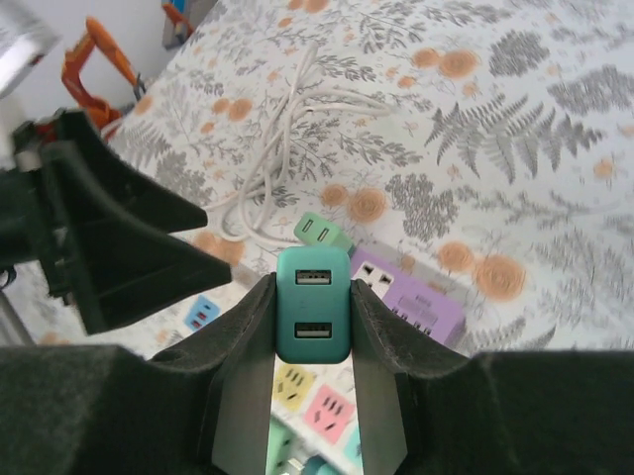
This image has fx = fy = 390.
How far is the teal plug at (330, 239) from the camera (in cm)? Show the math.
Real size ≈ 5.1 cm
Opposite edges: (299, 222), (350, 250)
Size in the image = sqrt((350 - 299)^2 + (250 - 222)^2) = 58 px
Depth = focal length * real size / size in the image = 390 * 5.1 / 58 = 34.3 cm
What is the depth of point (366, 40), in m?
0.509
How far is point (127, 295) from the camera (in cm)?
21.7
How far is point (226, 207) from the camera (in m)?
0.490
